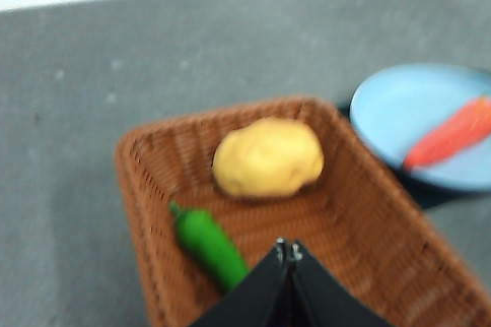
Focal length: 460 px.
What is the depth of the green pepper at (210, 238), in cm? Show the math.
Real span ≈ 2.9 cm
Edges: (191, 255), (222, 228)
Span in the image = √((222 - 191)² + (255 - 228)²) = 41 px
Depth = focal length × real span / span in the image = 460 × 2.9 / 41 = 32.5 cm
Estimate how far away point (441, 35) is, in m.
0.682
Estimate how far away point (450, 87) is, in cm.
56.9
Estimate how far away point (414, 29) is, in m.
0.689
